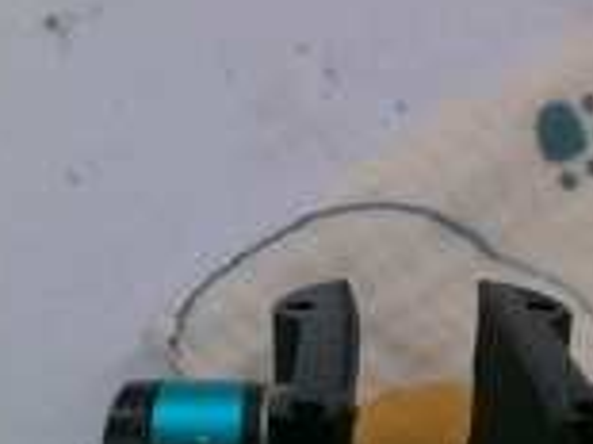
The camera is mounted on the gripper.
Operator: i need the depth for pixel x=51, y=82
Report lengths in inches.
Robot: 7 in
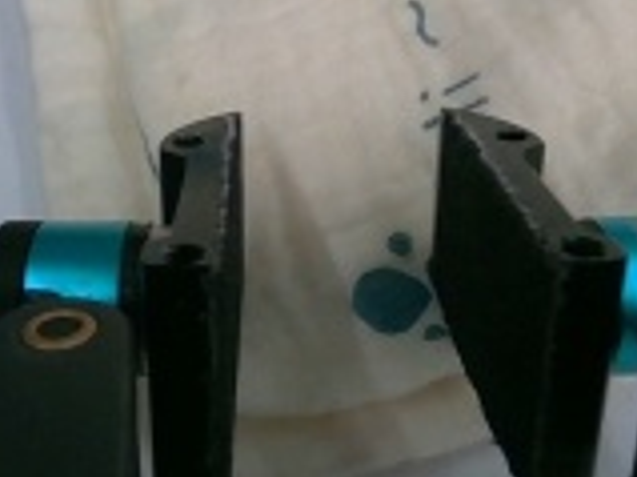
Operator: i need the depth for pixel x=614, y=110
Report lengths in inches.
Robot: 5 in
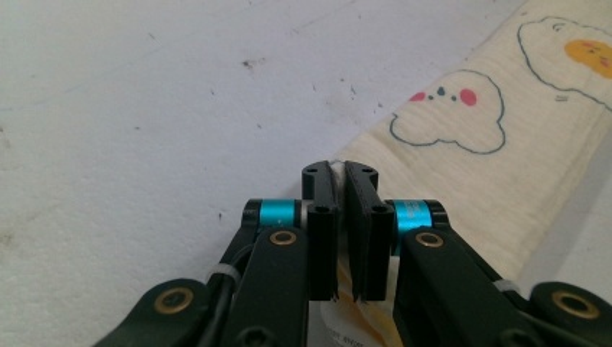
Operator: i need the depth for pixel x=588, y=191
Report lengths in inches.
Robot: 6 in
